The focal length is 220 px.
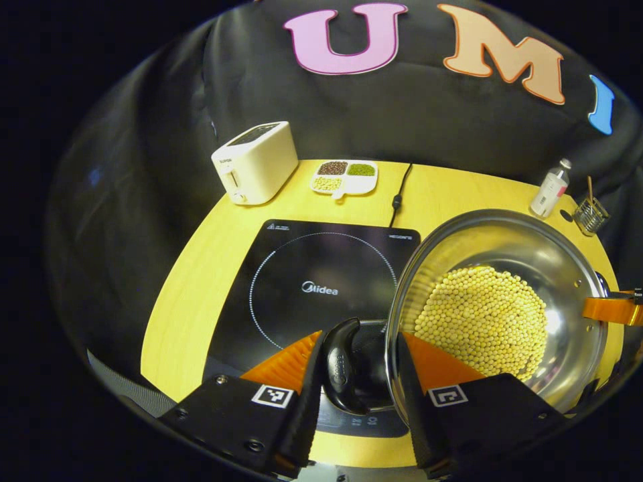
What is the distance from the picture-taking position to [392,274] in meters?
0.271

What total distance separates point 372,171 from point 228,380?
0.526m

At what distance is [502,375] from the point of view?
51mm

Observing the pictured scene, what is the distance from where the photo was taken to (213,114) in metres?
0.525

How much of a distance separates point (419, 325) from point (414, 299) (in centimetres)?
3.4

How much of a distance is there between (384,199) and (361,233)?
159 mm

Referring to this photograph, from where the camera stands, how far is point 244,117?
1.767 ft

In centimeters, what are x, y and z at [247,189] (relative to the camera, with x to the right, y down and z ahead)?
(-17.0, -13.0, 45.0)

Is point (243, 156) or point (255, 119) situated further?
point (255, 119)

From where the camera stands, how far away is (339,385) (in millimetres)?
101

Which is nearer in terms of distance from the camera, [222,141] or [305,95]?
[305,95]

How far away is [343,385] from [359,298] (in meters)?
0.160

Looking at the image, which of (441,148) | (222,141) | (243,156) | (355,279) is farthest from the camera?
(222,141)

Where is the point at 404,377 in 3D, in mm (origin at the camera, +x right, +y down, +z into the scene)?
(39, 81, 83)

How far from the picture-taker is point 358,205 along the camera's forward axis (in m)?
0.441

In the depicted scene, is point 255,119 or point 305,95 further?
point 255,119

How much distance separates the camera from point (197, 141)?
573mm

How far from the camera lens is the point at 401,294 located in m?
0.139

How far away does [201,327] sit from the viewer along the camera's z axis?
30.5 centimetres

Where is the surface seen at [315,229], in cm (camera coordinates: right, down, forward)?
(-1.0, -2.0, 34.7)

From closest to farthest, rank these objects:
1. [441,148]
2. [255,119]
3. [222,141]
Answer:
[441,148], [255,119], [222,141]

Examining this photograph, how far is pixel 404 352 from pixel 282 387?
7.5 centimetres

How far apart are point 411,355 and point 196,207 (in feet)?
2.675
